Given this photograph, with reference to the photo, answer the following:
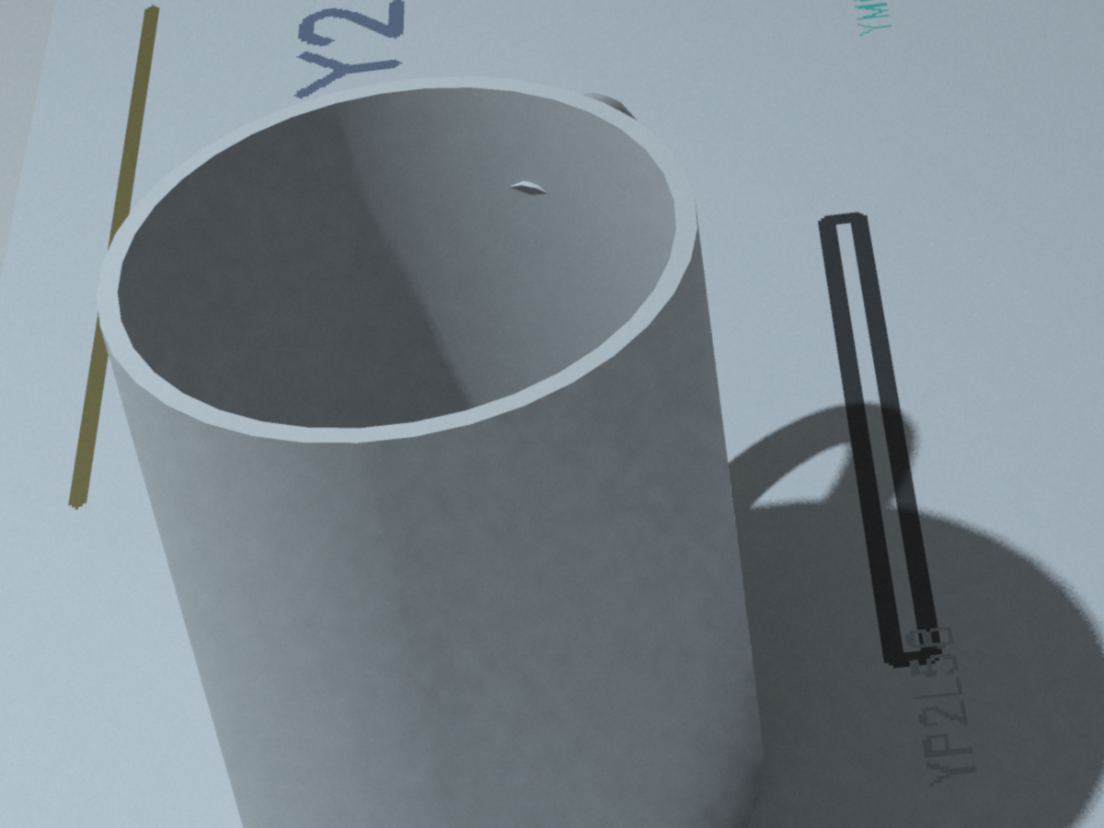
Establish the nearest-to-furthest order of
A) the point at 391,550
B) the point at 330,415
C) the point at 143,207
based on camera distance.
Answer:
the point at 391,550 < the point at 143,207 < the point at 330,415

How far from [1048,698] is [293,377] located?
134mm

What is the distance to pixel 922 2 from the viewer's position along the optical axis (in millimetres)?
669

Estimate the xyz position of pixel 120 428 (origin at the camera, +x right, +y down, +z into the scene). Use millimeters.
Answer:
(-83, 3, 590)

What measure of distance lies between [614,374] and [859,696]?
117 mm

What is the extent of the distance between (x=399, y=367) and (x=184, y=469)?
84 millimetres

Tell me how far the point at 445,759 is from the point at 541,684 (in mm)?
19

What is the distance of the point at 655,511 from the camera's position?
433 mm

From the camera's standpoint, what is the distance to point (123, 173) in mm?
658

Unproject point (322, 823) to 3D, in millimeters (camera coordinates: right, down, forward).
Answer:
(-34, 61, 460)

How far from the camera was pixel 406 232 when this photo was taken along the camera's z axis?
0.485m

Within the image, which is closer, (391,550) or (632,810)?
(391,550)

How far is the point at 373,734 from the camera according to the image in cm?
44.1

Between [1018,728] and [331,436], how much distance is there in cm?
14.8

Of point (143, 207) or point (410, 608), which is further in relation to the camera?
point (143, 207)

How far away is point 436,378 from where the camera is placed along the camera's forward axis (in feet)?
1.654

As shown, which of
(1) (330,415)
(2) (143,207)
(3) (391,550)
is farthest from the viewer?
(1) (330,415)

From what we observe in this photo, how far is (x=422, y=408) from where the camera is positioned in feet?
1.665

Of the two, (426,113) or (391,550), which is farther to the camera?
(426,113)

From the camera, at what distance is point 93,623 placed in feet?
1.797

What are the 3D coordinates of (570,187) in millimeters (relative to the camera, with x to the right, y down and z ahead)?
(3, -35, 471)

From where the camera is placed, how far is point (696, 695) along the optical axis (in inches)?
18.09

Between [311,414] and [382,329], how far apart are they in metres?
0.018
